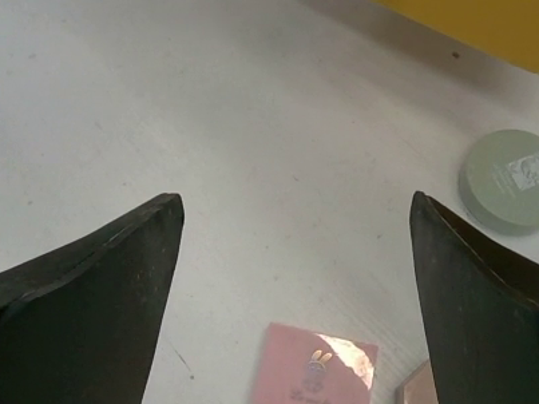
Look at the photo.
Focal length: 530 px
[request] In the left-right direction, how far is the pink palette located at (x=313, y=376) from the fingers (centimetres)?
[reply] 0.4 right
[request] Along the approach direction, how far is the pink palette located at (x=313, y=376) past the fingertips (centimetres)? Digits only.
[reply] 1.7
